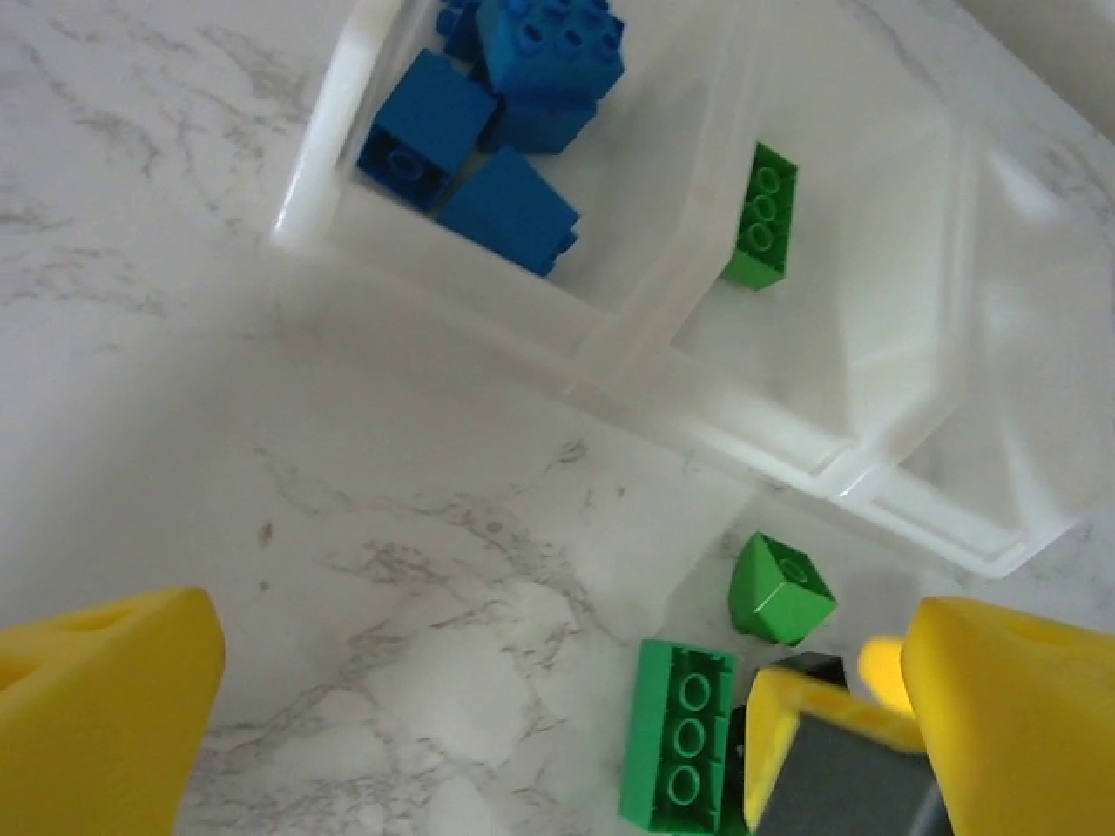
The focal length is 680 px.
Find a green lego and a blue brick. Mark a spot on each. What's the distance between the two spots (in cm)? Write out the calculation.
Green lego: pixel (671, 788), depth ~ 24.8 cm
Blue brick: pixel (431, 121), depth ~ 23.5 cm
Gap across the image ~ 25.3 cm
Depth gap = 24.8 - 23.5 = 1.3 cm
Distance = sqrt(gap across the image**2 + depth gap**2) = sqrt(25.3**2 + 1.3**2) = 25.3 cm
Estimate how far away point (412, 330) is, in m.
0.25
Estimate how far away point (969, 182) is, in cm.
30.0
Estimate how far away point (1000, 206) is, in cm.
34.3
